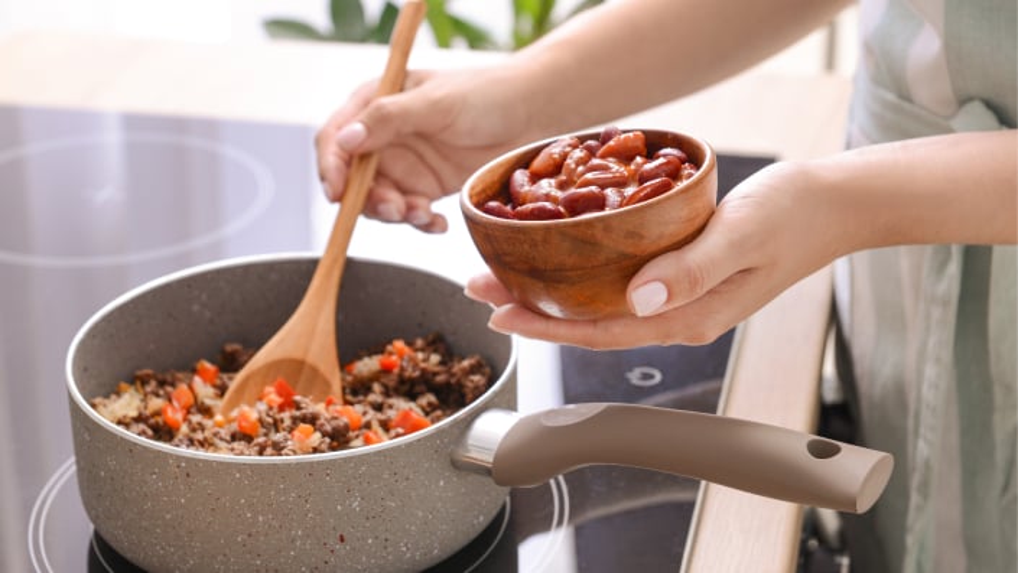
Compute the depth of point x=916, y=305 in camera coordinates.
117 centimeters
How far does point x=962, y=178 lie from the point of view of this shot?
99 centimeters
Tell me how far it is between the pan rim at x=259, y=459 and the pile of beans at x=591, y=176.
19 centimeters
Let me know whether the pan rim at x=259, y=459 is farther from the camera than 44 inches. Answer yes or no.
No
